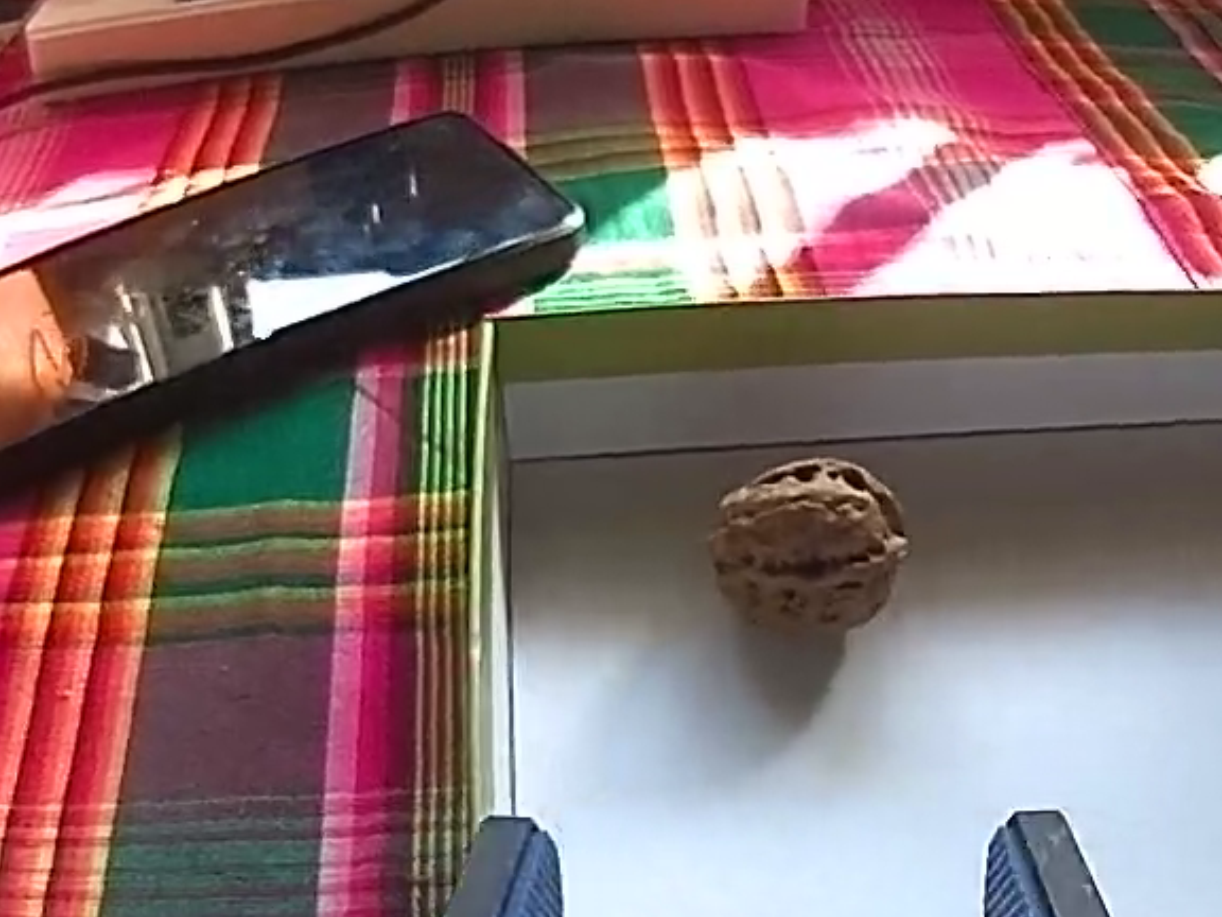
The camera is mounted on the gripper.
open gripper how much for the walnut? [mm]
32
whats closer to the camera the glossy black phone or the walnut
walnut
